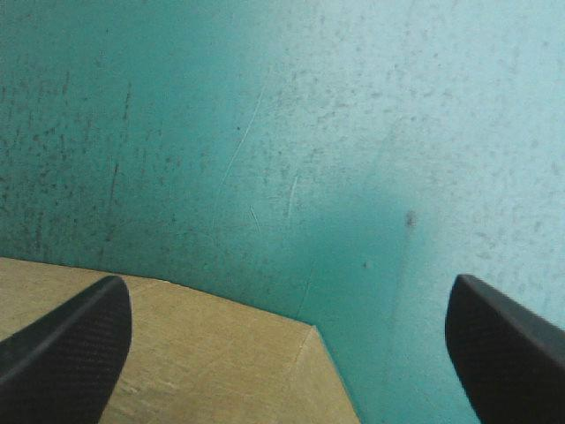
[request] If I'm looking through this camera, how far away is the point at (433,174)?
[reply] 0.251 meters
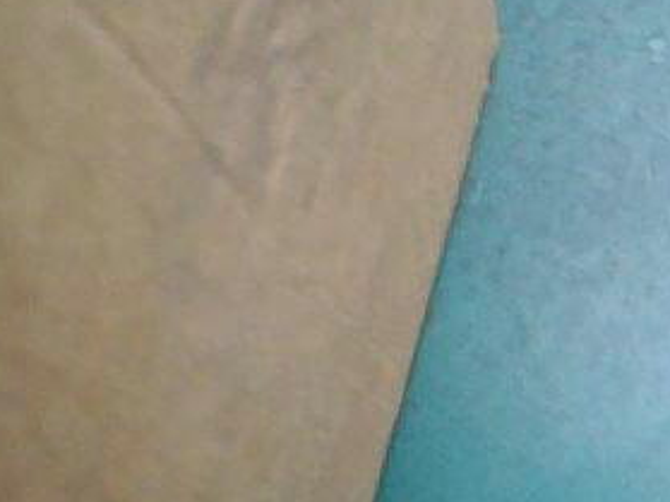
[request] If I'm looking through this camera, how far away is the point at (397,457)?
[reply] 0.222 meters
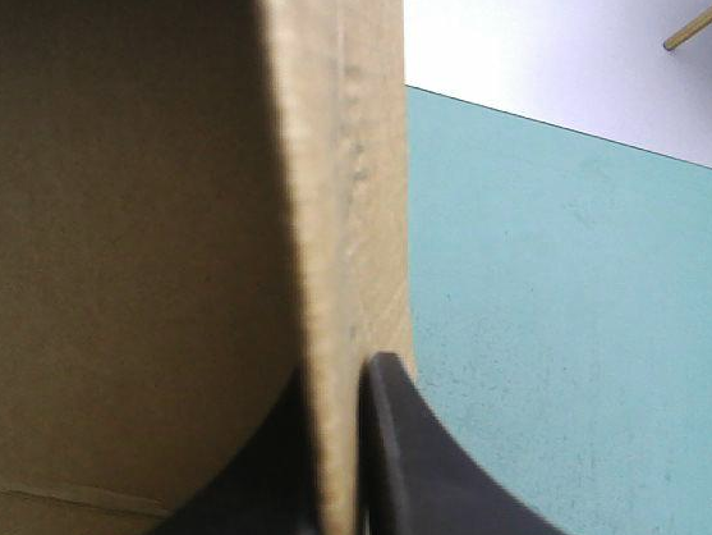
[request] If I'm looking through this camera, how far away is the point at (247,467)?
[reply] 0.081 meters
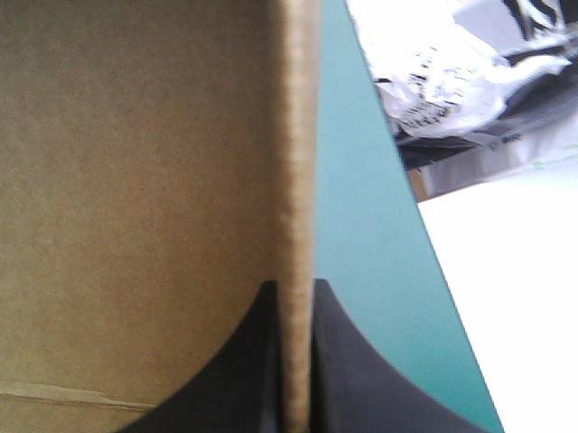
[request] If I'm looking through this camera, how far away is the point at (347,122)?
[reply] 0.342 meters
